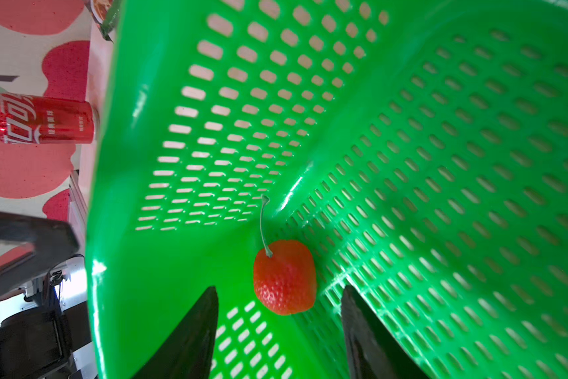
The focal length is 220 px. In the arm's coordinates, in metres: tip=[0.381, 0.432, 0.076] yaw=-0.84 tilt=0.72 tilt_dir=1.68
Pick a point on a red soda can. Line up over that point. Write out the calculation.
Red soda can: pixel (39, 117)
Where the gripper would land: (327, 257)
Error right in the picture ≈ -0.402 m
Error up in the picture ≈ 0.109 m
Picture right, in the arm's axes = (cos(yaw), sin(yaw)) = (cos(-0.84), sin(-0.84)) = (0.667, -0.745)
Picture up, in the arm's axes = (-sin(yaw), cos(yaw)) = (0.745, 0.667)
Move = error right * picture right + error up * picture up = -0.402 * (0.667, -0.745) + 0.109 * (0.745, 0.667) = (-0.187, 0.372) m
New position = tip + move = (0.381, 0.432) + (-0.187, 0.372) = (0.194, 0.804) m
Length of the move = sqrt((-0.187)^2 + 0.372^2) = 0.416 m
Lined up before the move (within 0.02 m)? 0.416 >= 0.02, so no
